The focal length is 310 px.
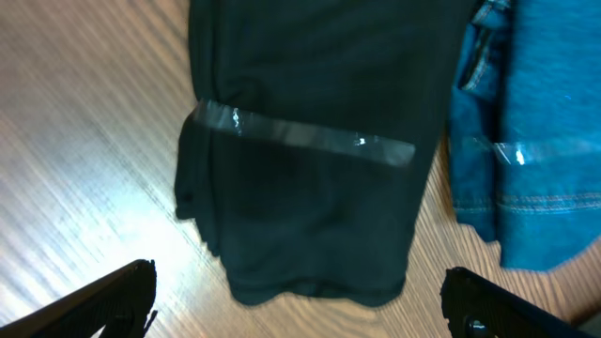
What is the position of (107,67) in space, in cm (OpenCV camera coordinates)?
(-11.8, -6.2, 18.3)

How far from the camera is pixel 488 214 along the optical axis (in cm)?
20.6

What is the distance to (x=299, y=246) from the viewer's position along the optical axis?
185 millimetres

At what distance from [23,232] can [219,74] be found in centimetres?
17.2

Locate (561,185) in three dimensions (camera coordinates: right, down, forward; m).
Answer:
(0.160, 0.010, 0.186)

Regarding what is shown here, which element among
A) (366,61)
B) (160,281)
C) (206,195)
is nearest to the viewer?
(366,61)

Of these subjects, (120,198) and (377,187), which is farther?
(120,198)

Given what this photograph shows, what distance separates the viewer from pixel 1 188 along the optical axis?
7.48 inches

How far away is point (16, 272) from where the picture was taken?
8.03 inches

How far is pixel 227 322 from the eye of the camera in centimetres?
24.0

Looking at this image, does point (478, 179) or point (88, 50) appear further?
point (478, 179)

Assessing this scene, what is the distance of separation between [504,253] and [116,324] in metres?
0.222

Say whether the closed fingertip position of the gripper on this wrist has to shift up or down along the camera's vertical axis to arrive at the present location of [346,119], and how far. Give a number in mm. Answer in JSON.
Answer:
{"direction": "up", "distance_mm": 62}

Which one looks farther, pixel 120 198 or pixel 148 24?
pixel 120 198

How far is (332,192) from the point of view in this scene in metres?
0.176

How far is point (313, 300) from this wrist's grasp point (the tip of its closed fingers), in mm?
170

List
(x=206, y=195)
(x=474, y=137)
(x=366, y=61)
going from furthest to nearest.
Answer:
(x=474, y=137) > (x=206, y=195) > (x=366, y=61)

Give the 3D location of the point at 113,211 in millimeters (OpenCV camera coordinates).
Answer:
(-128, 28, 204)

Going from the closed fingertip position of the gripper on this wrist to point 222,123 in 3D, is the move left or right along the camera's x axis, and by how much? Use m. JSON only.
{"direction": "left", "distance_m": 0.043}

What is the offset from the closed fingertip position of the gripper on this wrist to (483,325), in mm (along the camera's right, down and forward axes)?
(47, 6, -18)

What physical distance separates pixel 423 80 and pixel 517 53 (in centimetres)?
6.2

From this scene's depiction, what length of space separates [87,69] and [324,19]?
144mm

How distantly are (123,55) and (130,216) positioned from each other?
104 mm

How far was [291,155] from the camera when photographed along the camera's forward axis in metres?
0.172

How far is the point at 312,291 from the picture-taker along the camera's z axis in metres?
0.196

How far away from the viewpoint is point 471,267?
0.267 metres

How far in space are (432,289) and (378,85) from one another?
0.196 m
